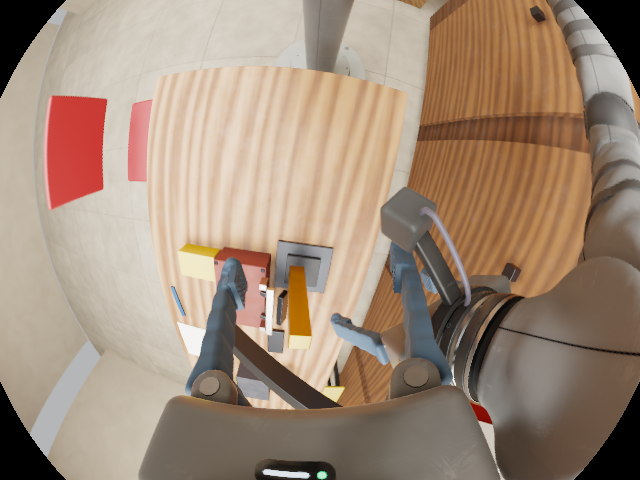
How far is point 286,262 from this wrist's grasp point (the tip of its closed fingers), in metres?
0.387

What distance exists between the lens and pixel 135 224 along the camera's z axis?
1.291 meters

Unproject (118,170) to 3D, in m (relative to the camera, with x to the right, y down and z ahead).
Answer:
(-1.659, -0.572, 1.099)

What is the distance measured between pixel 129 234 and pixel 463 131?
2.445m

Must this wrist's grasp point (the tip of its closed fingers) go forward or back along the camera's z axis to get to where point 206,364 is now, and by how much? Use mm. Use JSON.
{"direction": "back", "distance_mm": 103}

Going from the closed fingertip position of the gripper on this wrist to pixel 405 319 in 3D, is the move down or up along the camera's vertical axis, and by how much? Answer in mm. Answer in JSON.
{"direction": "down", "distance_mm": 23}

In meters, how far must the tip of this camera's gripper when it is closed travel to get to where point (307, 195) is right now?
0.361

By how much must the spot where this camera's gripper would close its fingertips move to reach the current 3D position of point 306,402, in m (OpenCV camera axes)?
(-0.014, 0.197, 0.047)

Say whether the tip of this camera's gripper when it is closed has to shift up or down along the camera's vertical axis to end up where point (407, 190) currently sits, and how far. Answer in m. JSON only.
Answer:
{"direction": "up", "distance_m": 0.047}

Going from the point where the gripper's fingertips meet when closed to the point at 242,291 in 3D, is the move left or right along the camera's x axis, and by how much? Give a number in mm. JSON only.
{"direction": "left", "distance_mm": 57}

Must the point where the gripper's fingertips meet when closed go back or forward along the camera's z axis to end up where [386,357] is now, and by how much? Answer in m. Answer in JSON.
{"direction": "back", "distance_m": 0.034}

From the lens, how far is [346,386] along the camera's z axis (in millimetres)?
1687

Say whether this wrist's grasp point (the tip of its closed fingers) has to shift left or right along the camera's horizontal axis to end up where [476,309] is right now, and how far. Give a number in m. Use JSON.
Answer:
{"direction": "right", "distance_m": 0.085}

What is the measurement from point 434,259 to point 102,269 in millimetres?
2881

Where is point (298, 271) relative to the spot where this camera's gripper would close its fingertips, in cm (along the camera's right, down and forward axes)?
(-5.1, 6.0, 35.1)

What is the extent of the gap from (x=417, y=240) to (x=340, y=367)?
7.770ft

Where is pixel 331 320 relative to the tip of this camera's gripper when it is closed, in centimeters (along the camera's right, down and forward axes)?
(1.8, 8.0, 7.3)

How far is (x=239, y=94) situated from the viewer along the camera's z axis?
401mm

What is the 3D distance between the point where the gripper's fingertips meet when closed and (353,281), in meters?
0.464

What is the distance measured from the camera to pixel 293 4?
0.743 metres
